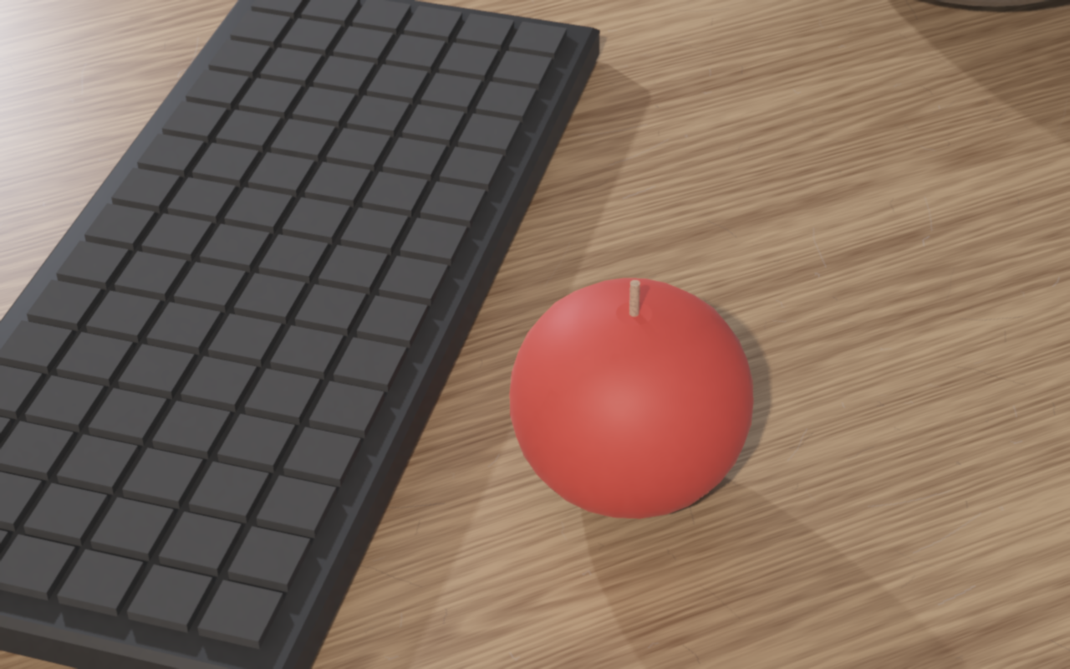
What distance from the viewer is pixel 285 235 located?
603mm

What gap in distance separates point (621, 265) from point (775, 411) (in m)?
0.078

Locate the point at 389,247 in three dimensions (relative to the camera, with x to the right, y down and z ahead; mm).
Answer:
(-44, -26, 594)

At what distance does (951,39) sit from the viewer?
707 millimetres

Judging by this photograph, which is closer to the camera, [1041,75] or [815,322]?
[815,322]

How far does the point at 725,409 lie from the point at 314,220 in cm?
16.3

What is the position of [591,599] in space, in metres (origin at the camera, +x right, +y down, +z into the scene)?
(0.015, 0.069, 0.513)

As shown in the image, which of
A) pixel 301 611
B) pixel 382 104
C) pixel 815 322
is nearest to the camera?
pixel 301 611

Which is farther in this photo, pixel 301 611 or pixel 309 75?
pixel 309 75

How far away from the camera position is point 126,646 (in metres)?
0.485

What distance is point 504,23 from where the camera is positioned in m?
0.686

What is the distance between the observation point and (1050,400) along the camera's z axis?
0.567m

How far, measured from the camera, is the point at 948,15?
719 millimetres

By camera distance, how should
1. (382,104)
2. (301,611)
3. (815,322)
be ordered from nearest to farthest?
(301,611)
(815,322)
(382,104)

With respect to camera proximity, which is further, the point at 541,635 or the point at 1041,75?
the point at 1041,75

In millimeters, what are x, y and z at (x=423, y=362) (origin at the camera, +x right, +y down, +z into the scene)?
(-32, 8, 561)

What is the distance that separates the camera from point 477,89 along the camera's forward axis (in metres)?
0.657

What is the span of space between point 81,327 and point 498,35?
7.46 inches

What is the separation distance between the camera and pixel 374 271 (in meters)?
0.586

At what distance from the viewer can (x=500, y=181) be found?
624 millimetres

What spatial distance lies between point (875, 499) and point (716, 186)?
14.5 centimetres

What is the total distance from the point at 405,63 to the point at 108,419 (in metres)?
0.187

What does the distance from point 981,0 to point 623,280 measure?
24.1 cm
